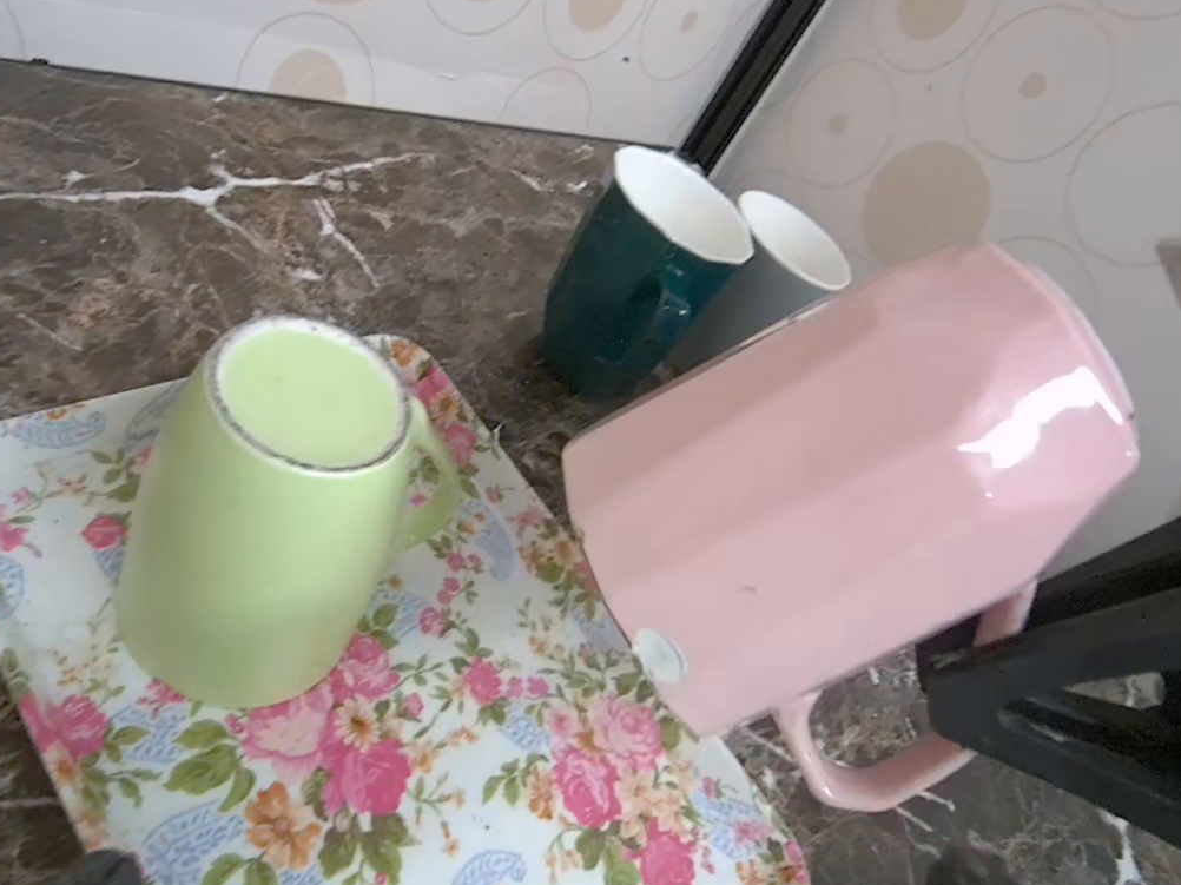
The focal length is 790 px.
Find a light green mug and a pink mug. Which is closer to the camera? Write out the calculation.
Light green mug: at (274, 524), depth ≈ 20.8 cm
Pink mug: at (839, 495), depth ≈ 16.9 cm
Depths: 16.9 < 20.8
Answer: pink mug
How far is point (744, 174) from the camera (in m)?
0.814
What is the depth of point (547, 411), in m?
0.438
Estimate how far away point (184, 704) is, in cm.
25.8
